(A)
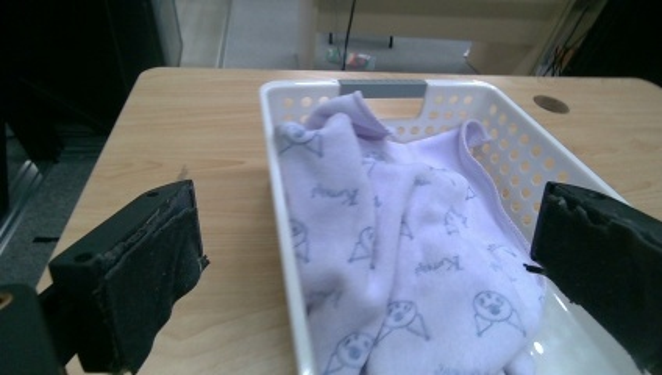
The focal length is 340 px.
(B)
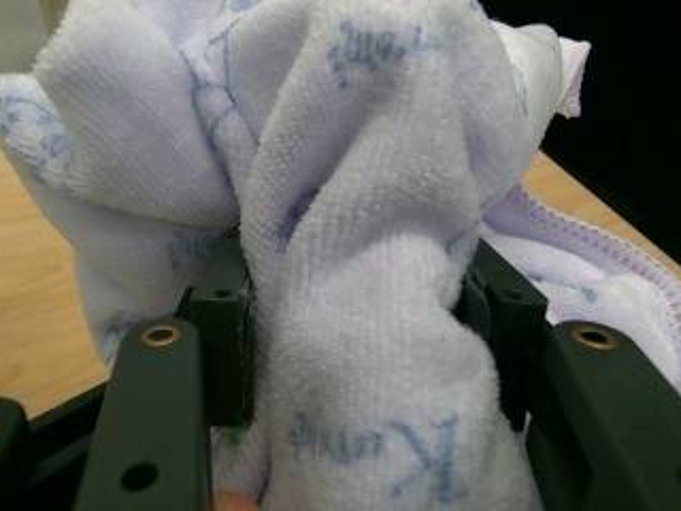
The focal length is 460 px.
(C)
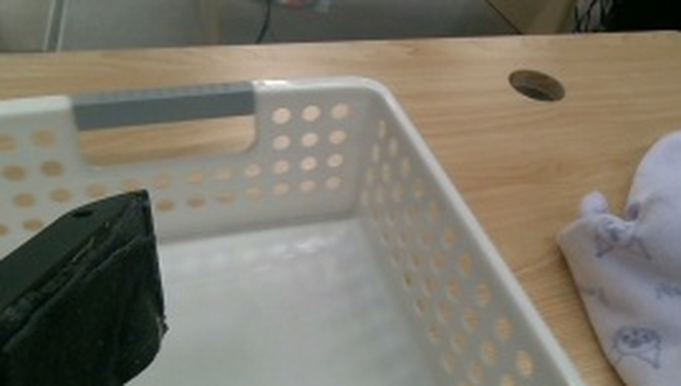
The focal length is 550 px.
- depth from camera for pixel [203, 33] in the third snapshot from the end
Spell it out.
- two hundred sixteen centimetres
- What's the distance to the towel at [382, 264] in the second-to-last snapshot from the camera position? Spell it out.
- seven centimetres
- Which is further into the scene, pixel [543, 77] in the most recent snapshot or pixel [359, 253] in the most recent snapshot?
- pixel [543, 77] in the most recent snapshot
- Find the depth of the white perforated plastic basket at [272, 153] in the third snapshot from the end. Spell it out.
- twenty centimetres
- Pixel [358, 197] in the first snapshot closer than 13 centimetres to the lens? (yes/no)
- no
